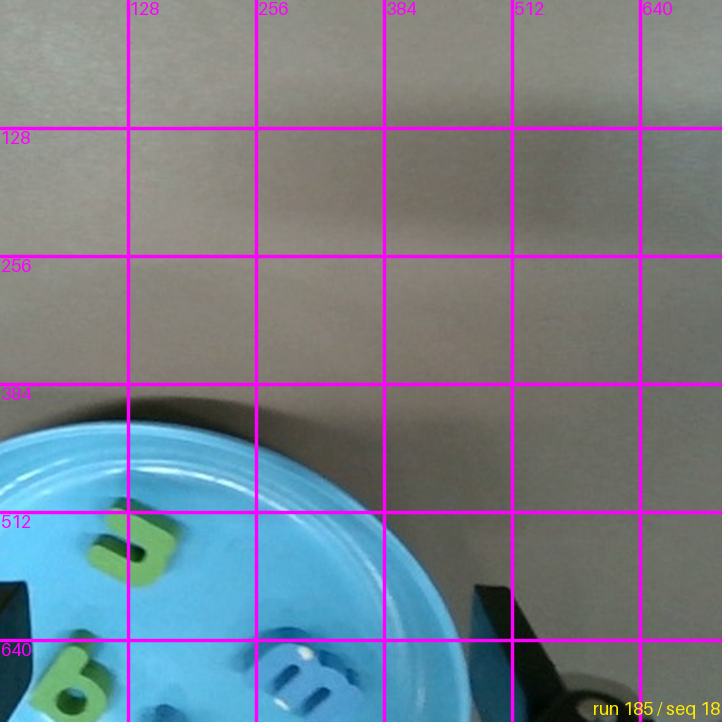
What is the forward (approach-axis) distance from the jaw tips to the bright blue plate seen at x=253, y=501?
6.8 centimetres

